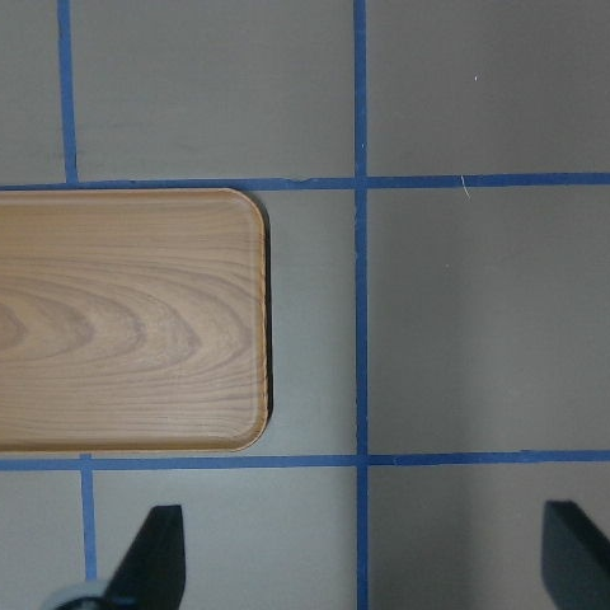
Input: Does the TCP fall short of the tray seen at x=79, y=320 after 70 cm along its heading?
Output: No
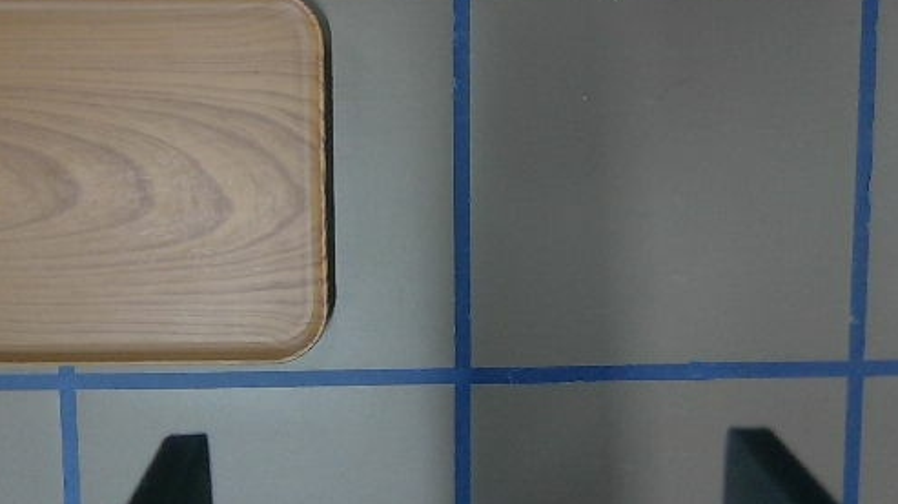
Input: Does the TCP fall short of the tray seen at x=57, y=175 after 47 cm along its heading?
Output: No
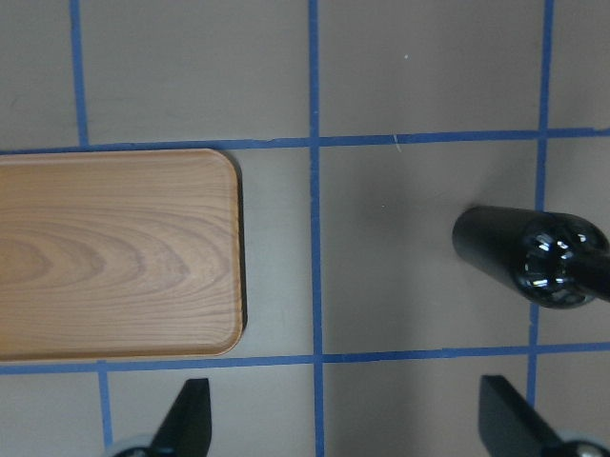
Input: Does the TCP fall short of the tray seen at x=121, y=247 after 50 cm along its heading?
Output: No
